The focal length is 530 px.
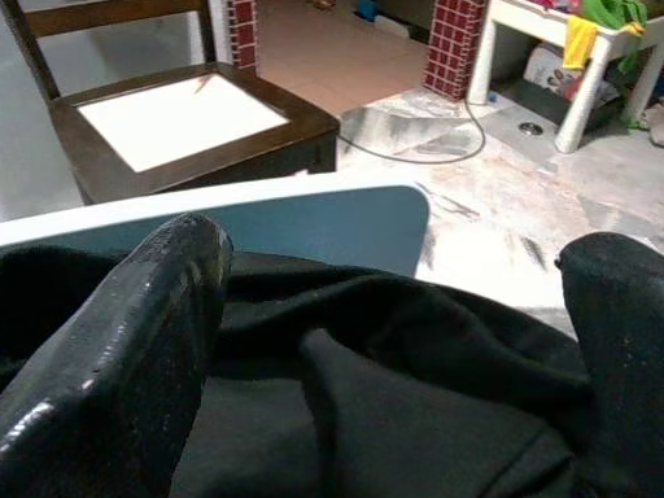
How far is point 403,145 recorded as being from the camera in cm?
159.6

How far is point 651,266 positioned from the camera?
2.95 inches

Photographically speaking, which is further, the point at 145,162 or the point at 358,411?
the point at 145,162

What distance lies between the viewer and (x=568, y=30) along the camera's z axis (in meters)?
1.45

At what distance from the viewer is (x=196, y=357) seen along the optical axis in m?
0.08

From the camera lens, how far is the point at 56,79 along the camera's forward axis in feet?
3.42

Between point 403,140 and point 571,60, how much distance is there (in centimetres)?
53.3

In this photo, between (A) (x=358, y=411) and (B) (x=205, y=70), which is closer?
(A) (x=358, y=411)

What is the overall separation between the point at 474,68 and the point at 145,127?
4.115 feet

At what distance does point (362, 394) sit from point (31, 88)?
108.9 cm

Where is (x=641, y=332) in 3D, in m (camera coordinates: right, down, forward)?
(0.044, 0.012, 0.073)

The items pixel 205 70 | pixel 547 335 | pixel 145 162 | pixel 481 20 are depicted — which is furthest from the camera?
pixel 481 20

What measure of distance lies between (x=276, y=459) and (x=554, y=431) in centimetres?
10.4

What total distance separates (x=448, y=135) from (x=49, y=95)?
1.12 metres

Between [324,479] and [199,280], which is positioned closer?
[199,280]

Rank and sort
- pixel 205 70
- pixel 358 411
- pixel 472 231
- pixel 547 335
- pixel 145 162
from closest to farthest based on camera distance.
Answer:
1. pixel 358 411
2. pixel 547 335
3. pixel 145 162
4. pixel 205 70
5. pixel 472 231

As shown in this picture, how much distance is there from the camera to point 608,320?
8.2 cm

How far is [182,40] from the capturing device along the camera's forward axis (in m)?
1.15

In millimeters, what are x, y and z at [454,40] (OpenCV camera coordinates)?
(413, -700, 1728)

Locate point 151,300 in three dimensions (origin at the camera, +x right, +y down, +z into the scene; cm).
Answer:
(-2.3, 0.7, 6.8)

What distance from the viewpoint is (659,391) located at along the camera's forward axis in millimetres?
69

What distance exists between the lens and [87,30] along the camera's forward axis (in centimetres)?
102.9

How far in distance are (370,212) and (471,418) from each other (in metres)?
0.26
